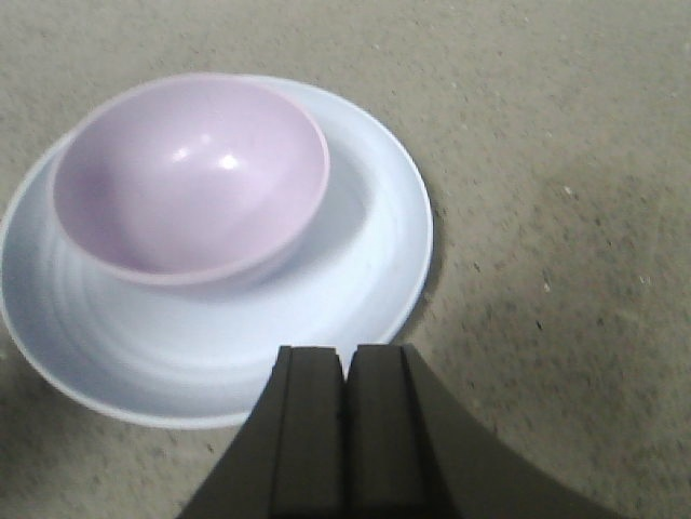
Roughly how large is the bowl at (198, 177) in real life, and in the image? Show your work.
Real size ≈ 12.9 cm
Endpoints: (48, 198), (328, 160)
Apparent size = √((328 − 48)² + (198 − 160)²) = 283 px
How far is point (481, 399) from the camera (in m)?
0.260
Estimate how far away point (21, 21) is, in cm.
41.7
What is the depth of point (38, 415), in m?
0.251
